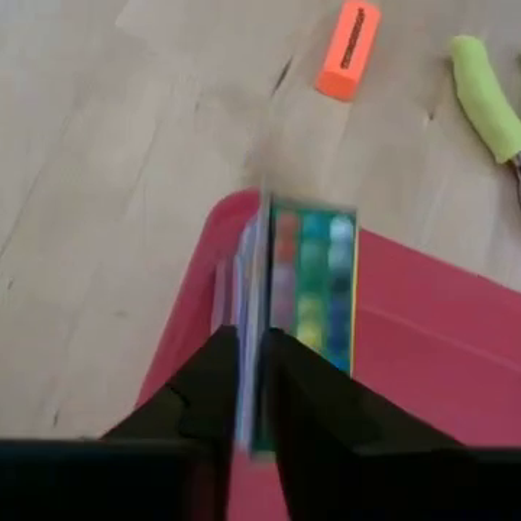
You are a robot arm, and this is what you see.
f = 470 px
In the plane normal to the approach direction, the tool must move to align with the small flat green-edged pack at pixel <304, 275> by 1.8 centimeters right and 0.8 centimeters up.
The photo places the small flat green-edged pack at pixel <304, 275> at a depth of 13.1 centimeters.
